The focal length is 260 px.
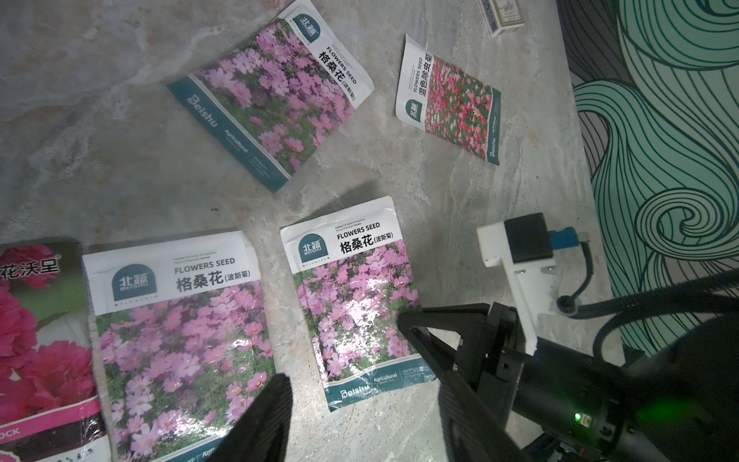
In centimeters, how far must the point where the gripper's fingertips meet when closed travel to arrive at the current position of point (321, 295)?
15.9

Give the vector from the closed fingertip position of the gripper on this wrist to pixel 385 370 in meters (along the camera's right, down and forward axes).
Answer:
(0.022, 0.080, 0.171)

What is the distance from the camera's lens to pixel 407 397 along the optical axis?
0.921 ft

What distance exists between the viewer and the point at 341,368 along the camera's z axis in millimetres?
252

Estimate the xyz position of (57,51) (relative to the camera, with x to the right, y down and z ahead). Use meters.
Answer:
(-0.227, -0.128, 0.191)

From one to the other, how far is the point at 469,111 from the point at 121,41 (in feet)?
1.21

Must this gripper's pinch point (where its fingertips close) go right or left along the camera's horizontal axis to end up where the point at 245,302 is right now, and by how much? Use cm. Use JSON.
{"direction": "left", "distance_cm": 10.2}

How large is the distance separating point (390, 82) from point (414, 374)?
0.31 m

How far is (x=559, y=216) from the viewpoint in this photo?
0.42 m

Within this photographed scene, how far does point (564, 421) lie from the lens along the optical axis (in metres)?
0.17

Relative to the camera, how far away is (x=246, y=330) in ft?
0.72

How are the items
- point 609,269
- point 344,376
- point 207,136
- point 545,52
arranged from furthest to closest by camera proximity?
point 609,269 > point 545,52 > point 344,376 > point 207,136

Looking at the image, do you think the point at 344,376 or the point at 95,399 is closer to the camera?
the point at 95,399

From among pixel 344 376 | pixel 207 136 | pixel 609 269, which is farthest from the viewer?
pixel 609 269

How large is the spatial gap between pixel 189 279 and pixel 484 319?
0.774 feet

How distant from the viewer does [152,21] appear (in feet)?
0.71

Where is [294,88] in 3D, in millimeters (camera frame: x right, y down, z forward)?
(-70, -138, 260)

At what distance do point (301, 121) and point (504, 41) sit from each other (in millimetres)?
356

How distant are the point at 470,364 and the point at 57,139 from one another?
1.112 ft

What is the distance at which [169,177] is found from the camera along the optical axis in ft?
0.69

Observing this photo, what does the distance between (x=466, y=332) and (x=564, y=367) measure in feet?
0.21

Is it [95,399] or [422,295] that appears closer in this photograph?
[95,399]

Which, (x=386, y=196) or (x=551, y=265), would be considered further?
(x=386, y=196)

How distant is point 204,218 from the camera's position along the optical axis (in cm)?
21.9

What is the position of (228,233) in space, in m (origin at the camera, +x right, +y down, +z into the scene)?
(-0.116, -0.001, 0.222)

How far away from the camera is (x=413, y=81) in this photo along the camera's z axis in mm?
319

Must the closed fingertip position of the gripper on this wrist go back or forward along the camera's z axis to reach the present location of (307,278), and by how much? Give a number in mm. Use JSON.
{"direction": "forward", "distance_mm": 150}
